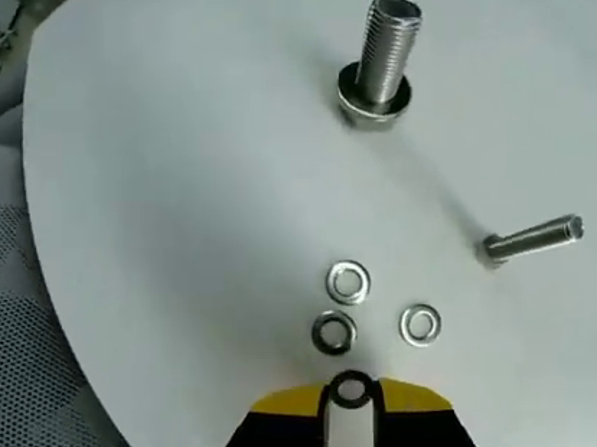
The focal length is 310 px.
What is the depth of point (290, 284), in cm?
13.0
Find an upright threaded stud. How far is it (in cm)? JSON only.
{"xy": [381, 54], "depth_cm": 9.9}
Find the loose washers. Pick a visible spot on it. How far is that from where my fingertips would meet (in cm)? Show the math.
Where the fingertips would meet: pixel (364, 372), depth: about 12.8 cm
Loose washers: pixel (346, 283), depth: about 13.2 cm
Ahead = object depth - fingertip depth = 13.2 - 12.8 = 0.4 cm
Right of the fingertips: about -0.8 cm
Down from the fingertips: about -4.0 cm
Straight-line distance = sqrt(ahead^2 + right^2 + down^2) = sqrt(0.4^2 + (-0.8)^2 + (-4.0)^2) = 4.1 cm
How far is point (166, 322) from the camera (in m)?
0.12
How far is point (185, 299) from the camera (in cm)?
12.7
